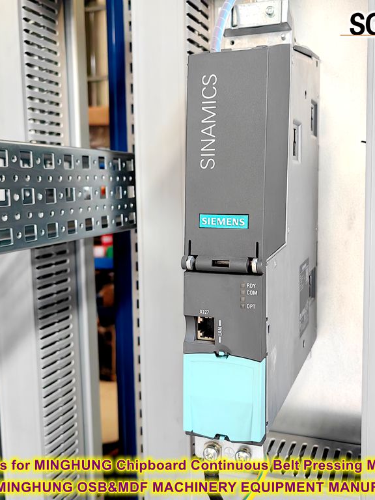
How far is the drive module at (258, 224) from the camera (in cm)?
38.2
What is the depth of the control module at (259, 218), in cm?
38.2
